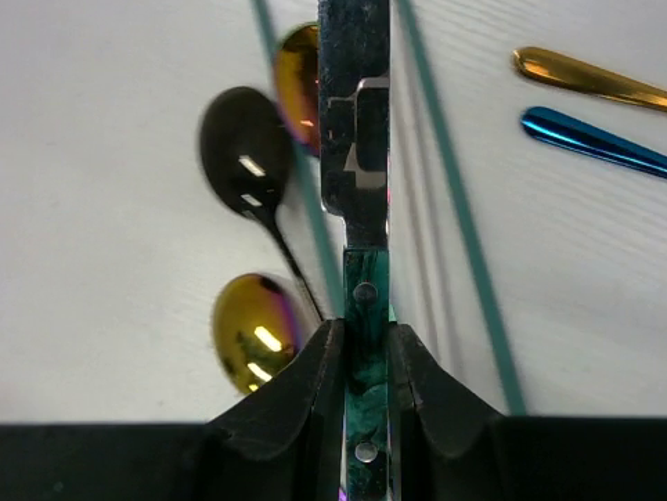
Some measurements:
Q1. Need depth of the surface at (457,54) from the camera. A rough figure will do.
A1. 0.20 meters

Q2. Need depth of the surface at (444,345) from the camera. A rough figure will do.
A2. 0.21 meters

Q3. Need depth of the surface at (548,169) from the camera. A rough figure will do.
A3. 0.19 meters

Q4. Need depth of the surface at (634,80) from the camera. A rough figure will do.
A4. 0.18 meters

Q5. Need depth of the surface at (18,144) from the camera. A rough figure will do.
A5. 0.25 meters

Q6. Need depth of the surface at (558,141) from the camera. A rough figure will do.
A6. 0.19 meters

